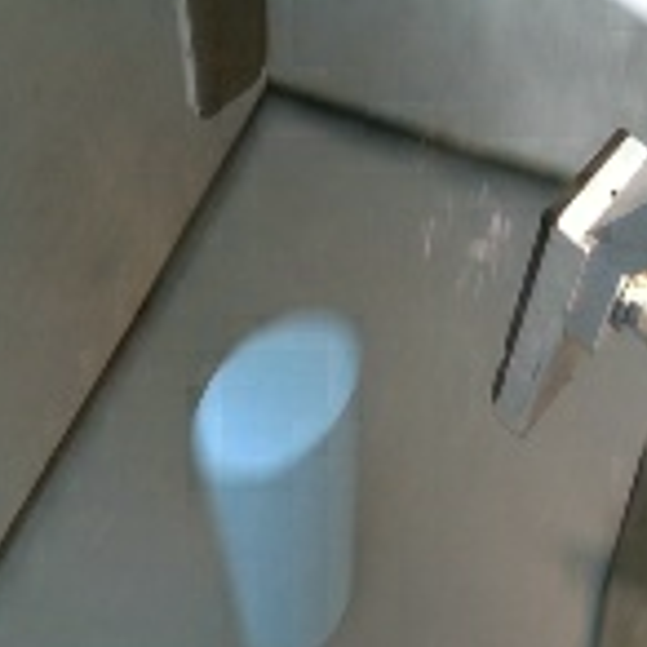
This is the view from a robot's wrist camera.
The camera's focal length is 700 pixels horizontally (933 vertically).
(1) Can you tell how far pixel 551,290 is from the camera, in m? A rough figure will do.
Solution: The camera is 0.11 m from pixel 551,290.
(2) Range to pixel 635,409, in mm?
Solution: 283 mm or so.
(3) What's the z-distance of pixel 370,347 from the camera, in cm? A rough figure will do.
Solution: Roughly 30 cm from the viewpoint.
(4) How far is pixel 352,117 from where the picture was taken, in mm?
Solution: Roughly 373 mm.
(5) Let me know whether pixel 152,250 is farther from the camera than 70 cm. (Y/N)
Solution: N.
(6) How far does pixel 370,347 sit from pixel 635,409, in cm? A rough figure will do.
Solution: The distance is about 11 cm.
